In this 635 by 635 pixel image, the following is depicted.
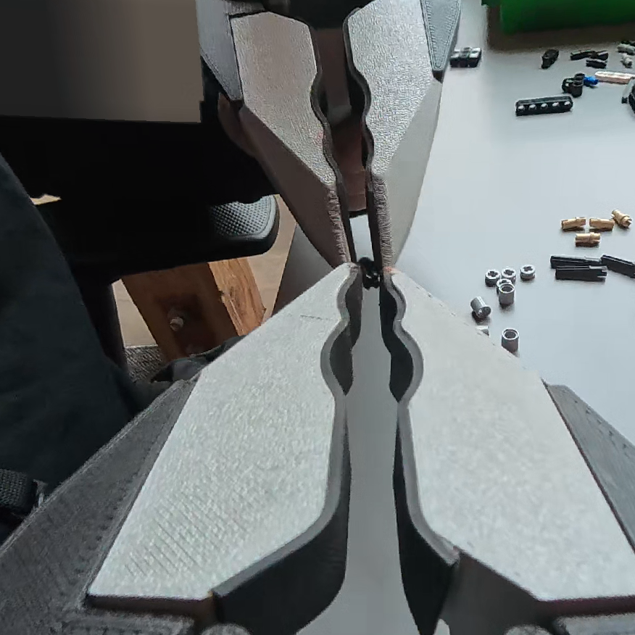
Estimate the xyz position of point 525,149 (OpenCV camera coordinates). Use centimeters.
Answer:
(14.1, -11.1, 37.6)

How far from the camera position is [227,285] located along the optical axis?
3.914 feet

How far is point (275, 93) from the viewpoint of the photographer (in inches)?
7.04

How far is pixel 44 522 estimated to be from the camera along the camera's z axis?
2.97 inches

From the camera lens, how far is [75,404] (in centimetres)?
27.2

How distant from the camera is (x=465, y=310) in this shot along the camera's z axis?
10.87 inches

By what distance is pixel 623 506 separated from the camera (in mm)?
71

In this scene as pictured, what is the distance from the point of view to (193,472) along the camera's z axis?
81mm

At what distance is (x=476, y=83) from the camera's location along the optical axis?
46.5 cm

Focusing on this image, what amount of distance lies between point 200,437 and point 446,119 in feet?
1.306

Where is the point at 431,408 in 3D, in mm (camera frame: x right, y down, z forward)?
(19, 14, 90)

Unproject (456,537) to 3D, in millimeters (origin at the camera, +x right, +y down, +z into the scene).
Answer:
(17, 27, 69)

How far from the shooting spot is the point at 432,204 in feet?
1.151
